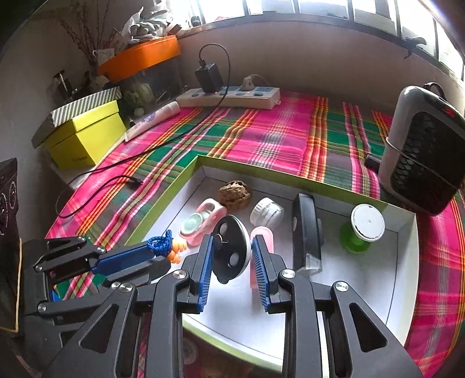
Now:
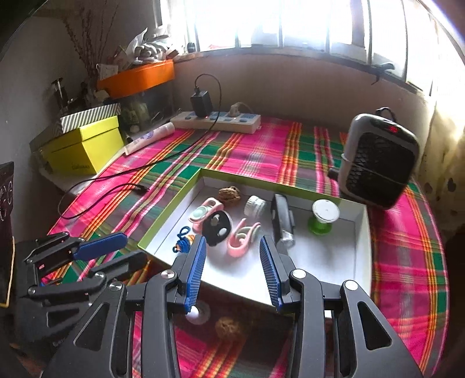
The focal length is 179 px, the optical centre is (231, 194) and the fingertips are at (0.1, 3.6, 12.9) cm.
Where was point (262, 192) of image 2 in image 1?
[281, 187]
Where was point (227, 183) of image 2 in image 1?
[233, 175]
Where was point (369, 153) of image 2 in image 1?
[422, 140]
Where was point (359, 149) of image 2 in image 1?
[410, 134]
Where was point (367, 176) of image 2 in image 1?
[417, 171]
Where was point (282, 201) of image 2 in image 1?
[308, 205]
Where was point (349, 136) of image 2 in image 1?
[396, 115]
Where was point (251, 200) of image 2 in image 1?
[261, 205]
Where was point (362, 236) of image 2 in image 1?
[408, 254]
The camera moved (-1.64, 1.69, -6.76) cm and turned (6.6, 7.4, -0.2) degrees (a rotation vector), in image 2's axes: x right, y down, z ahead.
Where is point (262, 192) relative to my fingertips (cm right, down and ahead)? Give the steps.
Match in image 1: (281, 187)
Lens distortion: small
With the camera's turn undone = (281, 187) rotated by (-6.6, -7.4, 0.2) degrees = (257, 208)
Parallax in y = 208 - 192 = 16 px
Pixels from centre = 208 - 194 = 14 px
Depth = (focal length * move down - pixels from centre * move ahead) / parallax = (179 * 1.69 - 14 * (-6.76)) / 16 = (302.51 - (-94.64)) / 16 = 397.15 / 16 = 24.8 cm
Right of the camera = (x - centre x) * depth / focal length = (262 - 231) * 24.8 / 179 = 4.3 cm
Down from the camera = (y - centre y) * depth / focal length = (192 - 194) * 24.8 / 179 = -0.3 cm
From the fingertips = (right, down, depth) - fingertips = (4.3, -0.3, 24.8) - (0.1, 3.6, 12.9) = (4.2, -3.9, 11.9) cm
Is that point where the fingertips would close? no
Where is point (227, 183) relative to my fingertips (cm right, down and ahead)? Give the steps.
Match in image 1: (233, 175)
Lens distortion: small
With the camera's turn undone = (233, 175) rotated by (-6.6, -7.4, 0.2) degrees = (210, 196)
Parallax in x = 210 - 227 = -17 px
Pixels from centre = 210 - 231 = -21 px
Depth = (focal length * move right - pixels from centre * move ahead) / parallax = (179 * (-1.64) - (-21) * (-6.76)) / (-17) = (-293.56 - 141.96) / (-17) = -435.52 / (-17) = 25.6 cm
Right of the camera = (x - centre x) * depth / focal length = (227 - 231) * 25.6 / 179 = -0.6 cm
Down from the camera = (y - centre y) * depth / focal length = (183 - 194) * 25.6 / 179 = -1.6 cm
From the fingertips = (right, down, depth) - fingertips = (-0.6, -1.6, 25.6) - (0.1, 3.6, 12.9) = (-0.7, -5.2, 12.7) cm
Is that point where the fingertips would close? no
